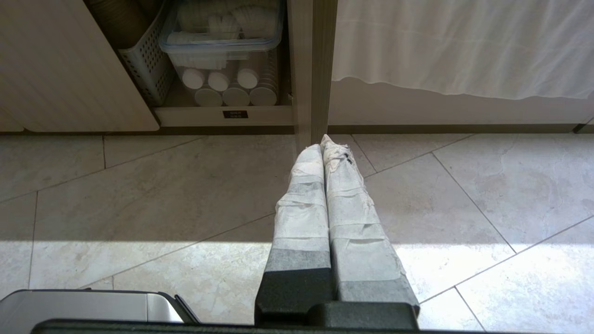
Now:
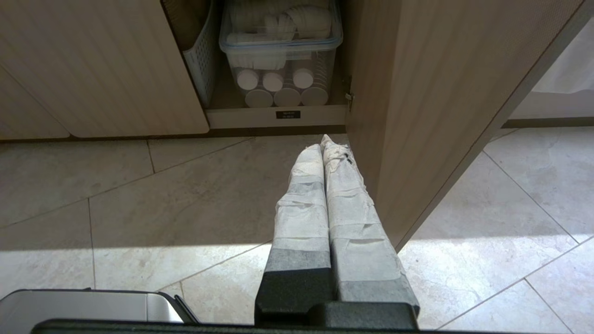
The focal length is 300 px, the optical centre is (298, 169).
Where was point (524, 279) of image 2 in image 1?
[454, 287]
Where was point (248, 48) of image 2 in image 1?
[187, 47]
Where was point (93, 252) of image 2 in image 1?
[32, 245]
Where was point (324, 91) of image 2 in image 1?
[271, 91]
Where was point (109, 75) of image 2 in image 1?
[50, 71]
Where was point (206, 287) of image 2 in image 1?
[136, 282]
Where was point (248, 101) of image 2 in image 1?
[197, 100]
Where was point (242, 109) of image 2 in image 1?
[191, 107]
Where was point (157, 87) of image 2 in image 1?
[99, 84]
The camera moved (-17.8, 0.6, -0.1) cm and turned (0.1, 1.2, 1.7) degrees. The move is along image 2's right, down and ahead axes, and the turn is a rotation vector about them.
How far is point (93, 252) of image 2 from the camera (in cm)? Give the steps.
Same point in image 1: (32, 245)
Lens distortion: small
With the camera's turn undone = (32, 245) rotated by (-0.1, -1.2, -1.7) degrees = (23, 255)
Shift in x = 23 - 93 = -70 px
Pixels from centre = 23 - 298 = -275 px
Depth = (focal length * move right - pixels from centre * move ahead) / shift = (300 * (-17.8) - (-275) * (-0.1)) / (-70) = (-5340 - 27.5) / (-70) = -5367.5 / (-70) = 76.7 cm
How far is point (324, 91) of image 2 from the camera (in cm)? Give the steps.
Same point in image 1: (271, 91)
Lens distortion: small
With the camera's turn undone = (271, 91) rotated by (-0.1, -1.2, -1.7) degrees = (262, 92)
Shift in x = 262 - 324 = -62 px
Pixels from centre = 262 - 298 = -36 px
Depth = (focal length * move right - pixels from centre * move ahead) / shift = (300 * (-17.8) - (-36) * (-0.1)) / (-62) = (-5340 - 3.6) / (-62) = -5343.6 / (-62) = 86.2 cm
